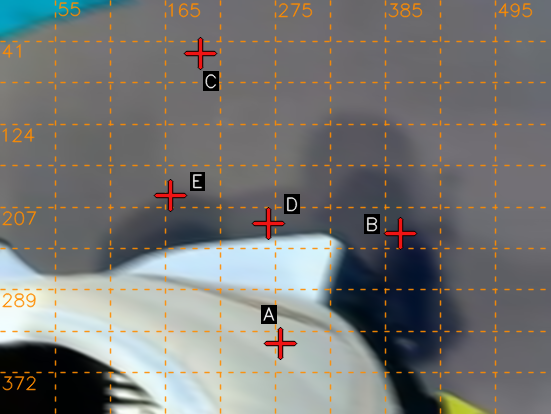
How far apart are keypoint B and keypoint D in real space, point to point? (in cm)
approximately 11.8 centimetres
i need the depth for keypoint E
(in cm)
approximately 40.5 centimetres
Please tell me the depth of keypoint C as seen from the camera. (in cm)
approximately 40.0 centimetres
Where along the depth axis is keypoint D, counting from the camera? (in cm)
approximately 38.2 centimetres
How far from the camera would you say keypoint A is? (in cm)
approximately 7.9 centimetres
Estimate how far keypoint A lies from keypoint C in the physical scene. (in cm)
approximately 37.5 centimetres
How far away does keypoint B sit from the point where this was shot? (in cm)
approximately 35.6 centimetres
